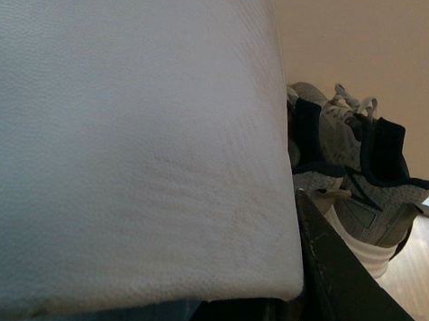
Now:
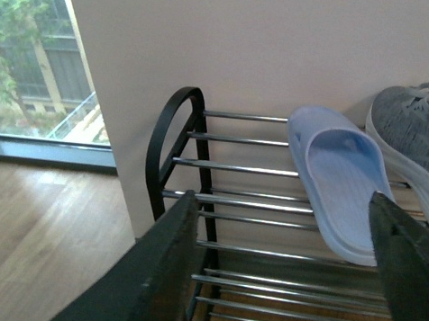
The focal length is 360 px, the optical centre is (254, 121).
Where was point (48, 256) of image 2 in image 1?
out of view
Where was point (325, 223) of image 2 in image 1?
hidden
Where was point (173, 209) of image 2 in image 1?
on the gripper
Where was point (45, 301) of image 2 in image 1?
out of view
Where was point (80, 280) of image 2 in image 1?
out of view
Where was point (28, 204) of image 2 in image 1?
out of view
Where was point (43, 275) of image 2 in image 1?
out of view
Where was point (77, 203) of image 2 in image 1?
out of view
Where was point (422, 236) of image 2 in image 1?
on the gripper
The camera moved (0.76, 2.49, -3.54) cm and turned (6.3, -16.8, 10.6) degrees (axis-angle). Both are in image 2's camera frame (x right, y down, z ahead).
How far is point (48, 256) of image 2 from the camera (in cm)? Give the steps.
Match in image 1: out of view, so can't triangulate
Depth by eye ≈ 94.7 cm
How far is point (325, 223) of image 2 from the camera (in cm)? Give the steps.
Match in image 1: hidden, so can't triangulate
Depth by eye ≈ 34.2 cm
